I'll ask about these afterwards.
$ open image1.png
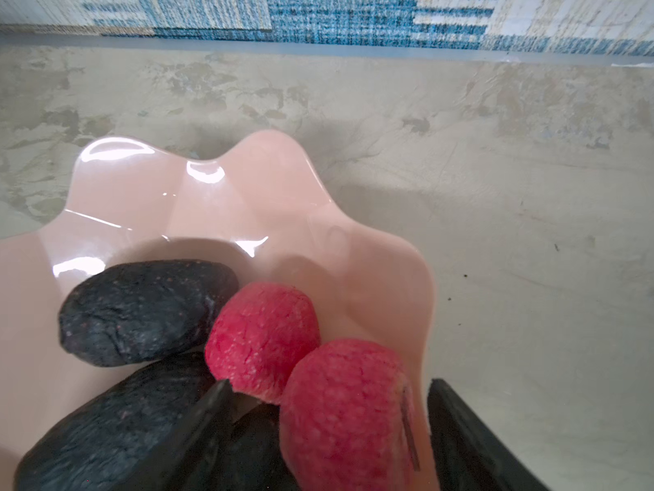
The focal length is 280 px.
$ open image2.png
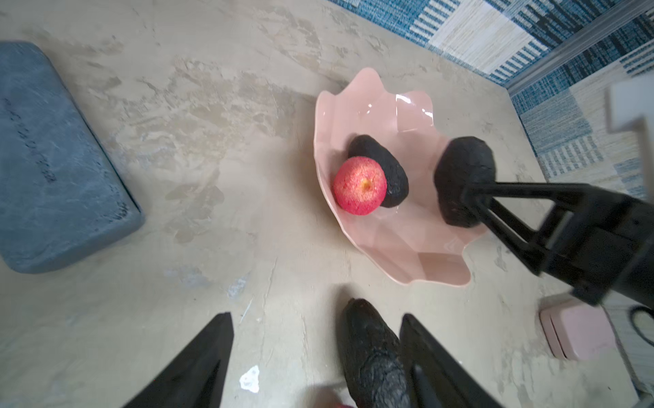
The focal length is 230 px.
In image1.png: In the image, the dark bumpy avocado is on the left.
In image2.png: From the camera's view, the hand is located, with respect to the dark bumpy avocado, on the left.
